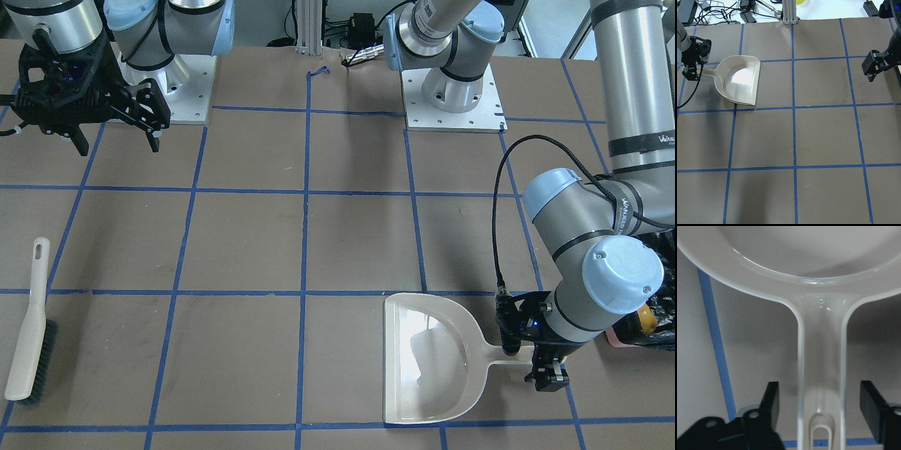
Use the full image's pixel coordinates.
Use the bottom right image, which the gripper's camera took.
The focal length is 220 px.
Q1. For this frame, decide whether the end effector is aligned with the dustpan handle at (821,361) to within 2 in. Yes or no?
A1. Yes.

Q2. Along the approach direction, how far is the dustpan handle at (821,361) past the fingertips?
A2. 0.3 in.

